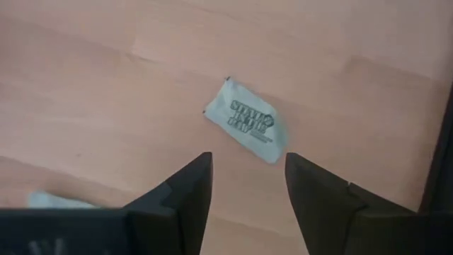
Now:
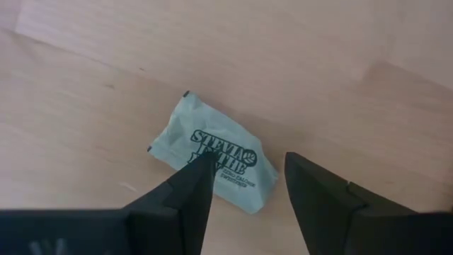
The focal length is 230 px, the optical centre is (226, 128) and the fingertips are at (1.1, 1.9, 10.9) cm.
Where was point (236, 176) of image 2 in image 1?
[260, 135]
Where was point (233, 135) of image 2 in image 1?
[257, 105]
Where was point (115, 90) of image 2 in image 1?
[183, 82]
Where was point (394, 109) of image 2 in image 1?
[369, 89]
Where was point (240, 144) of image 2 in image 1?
[262, 111]
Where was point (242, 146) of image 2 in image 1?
[263, 113]
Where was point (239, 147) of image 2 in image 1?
[261, 113]
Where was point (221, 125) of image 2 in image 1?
[249, 98]
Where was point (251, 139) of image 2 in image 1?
[269, 109]
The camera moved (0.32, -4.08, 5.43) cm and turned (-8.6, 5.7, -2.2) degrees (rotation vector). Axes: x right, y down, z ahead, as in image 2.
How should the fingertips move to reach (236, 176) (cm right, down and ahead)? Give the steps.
In image 1: (260, 135)
Lens distortion: small
With the camera's turn undone = (260, 135) rotated by (8.6, -5.7, 2.2) degrees = (237, 101)
Parallax in y = 101 - 176 = -75 px
Pixels from centre = 101 - 128 = -27 px
Depth = (focal length · move down - pixels from centre · move ahead) / parallax = (230 · (-4.08) - (-27) · 5.43) / (-75) = (-938.4 - (-146.61)) / (-75) = -791.79 / (-75) = 10.6 cm
Right of the camera = (x - centre x) · depth / focal length = (236 - 226) · 10.6 / 230 = 0.5 cm
Down from the camera = (y - centre y) · depth / focal length = (176 - 128) · 10.6 / 230 = 2.2 cm
From the fingertips = (right, down, depth) - fingertips = (0.5, 2.2, 10.6) - (1.1, 1.9, 10.9) = (-0.6, 0.3, -0.3) cm
Is that point where the fingertips would close? yes
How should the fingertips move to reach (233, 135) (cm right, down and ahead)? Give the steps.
In image 1: (257, 105)
Lens distortion: small
With the camera's turn undone = (257, 105) rotated by (8.6, -5.7, 2.2) degrees = (236, 70)
Parallax in y = 70 - 135 = -65 px
Pixels from centre = 70 - 128 = -58 px
Depth = (focal length · move down - pixels from centre · move ahead) / parallax = (230 · (-4.08) - (-58) · 5.43) / (-65) = (-938.4 - (-314.94)) / (-65) = -623.46 / (-65) = 9.6 cm
Right of the camera = (x - centre x) · depth / focal length = (233 - 226) · 9.6 / 230 = 0.3 cm
Down from the camera = (y - centre y) · depth / focal length = (135 - 128) · 9.6 / 230 = 0.3 cm
From the fingertips = (right, down, depth) - fingertips = (0.3, 0.3, 9.6) - (1.1, 1.9, 10.9) = (-0.8, -1.6, -1.3) cm
Is that point where the fingertips would close? no
